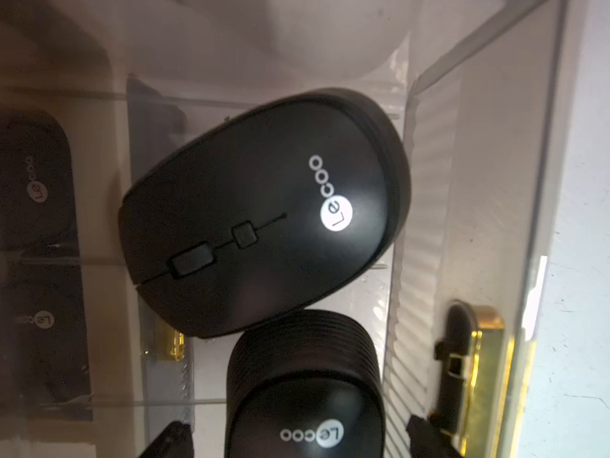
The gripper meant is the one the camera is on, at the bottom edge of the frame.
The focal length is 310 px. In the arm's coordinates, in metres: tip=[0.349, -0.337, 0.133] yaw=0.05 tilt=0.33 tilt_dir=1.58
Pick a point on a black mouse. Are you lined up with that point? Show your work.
Black mouse: at (305, 451)
Where the gripper would land: (296, 426)
Offset right in the picture ≈ 0.003 m
Offset up in the picture ≈ -0.009 m
Picture right, in the arm's axes = (cos(yaw), sin(yaw)) = (cos(0.05), sin(0.05)) = (0.999, 0.050)
Picture up, in the arm's axes = (-sin(yaw), cos(yaw)) = (-0.050, 0.999)
Move = offset right × picture right + offset up × picture up = 0.003 × (0.999, 0.050) + (-0.009) × (-0.050, 0.999) = (0.003, -0.009) m
Goal = tip + move = (0.349, -0.337) + (0.003, -0.009) = (0.352, -0.346) m
Length of the move = √(0.003² + (-0.009)²) = 0.009 m
Lined up (within 0.02 m)? 0.009 < 0.02, so yes
